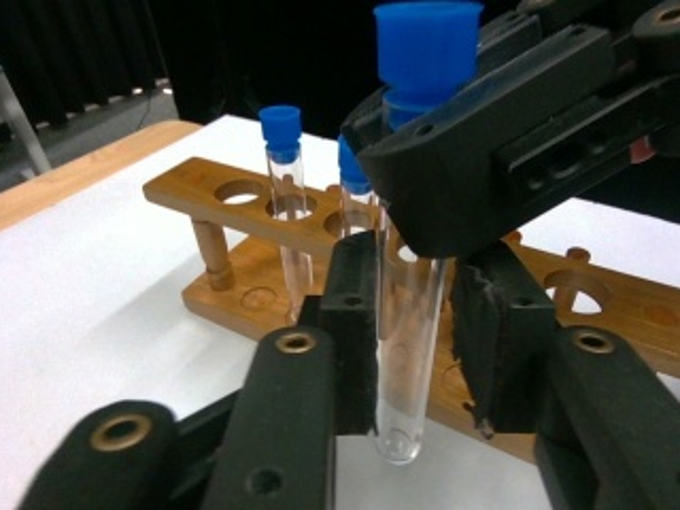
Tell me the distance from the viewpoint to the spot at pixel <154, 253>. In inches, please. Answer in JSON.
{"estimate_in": 12.8}
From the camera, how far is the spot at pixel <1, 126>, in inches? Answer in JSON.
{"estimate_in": 74.7}
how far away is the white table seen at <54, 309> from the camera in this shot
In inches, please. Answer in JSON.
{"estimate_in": 11.3}
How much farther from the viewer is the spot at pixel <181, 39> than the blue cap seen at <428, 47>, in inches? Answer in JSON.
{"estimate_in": 48.7}
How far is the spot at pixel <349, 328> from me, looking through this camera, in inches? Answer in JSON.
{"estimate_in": 2.9}
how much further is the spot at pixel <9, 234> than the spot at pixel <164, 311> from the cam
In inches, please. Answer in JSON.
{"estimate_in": 2.8}
